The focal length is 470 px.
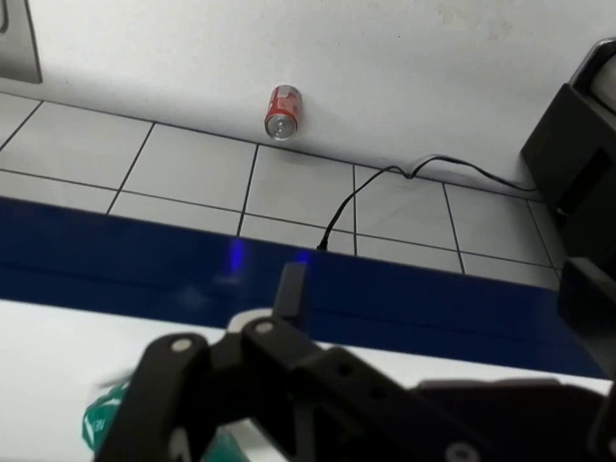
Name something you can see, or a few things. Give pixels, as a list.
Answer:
- packet (100,417)

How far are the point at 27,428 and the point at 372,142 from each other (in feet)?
2.43

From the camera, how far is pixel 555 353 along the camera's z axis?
0.997 feet

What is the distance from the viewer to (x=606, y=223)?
26.28 inches

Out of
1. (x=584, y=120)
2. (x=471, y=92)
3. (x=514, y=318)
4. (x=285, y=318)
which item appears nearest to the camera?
(x=285, y=318)

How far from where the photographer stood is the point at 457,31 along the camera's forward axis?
77.3 cm

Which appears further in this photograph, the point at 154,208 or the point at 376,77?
the point at 376,77

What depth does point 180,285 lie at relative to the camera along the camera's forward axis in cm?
28.5

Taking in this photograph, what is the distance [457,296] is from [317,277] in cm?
10.1

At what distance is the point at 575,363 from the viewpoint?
0.987ft

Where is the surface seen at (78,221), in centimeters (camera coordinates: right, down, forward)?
(-14.2, -0.6, 30.4)

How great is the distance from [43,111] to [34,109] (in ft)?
0.05

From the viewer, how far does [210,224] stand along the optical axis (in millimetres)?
787

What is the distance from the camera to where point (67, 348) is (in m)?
0.29

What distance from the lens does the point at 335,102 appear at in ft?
2.90

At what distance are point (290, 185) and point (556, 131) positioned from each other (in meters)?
0.50

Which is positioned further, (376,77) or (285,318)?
(376,77)

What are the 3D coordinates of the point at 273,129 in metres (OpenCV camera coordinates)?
(-0.059, -0.175, 0.816)
